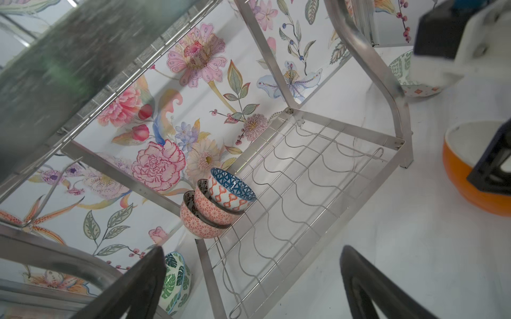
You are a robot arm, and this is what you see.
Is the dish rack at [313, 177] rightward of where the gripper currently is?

yes

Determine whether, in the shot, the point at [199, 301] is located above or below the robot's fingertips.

below

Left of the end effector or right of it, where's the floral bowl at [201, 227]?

left

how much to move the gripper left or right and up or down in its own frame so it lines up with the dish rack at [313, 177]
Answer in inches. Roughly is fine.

right: 5 in and down: 5 in

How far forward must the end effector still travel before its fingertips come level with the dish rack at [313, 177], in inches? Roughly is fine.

10 in

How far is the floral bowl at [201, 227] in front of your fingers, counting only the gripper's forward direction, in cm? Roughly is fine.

18 cm

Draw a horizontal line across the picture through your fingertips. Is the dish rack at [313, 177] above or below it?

above

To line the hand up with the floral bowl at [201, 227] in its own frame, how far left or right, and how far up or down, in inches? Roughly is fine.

left: 4 in and down: 7 in

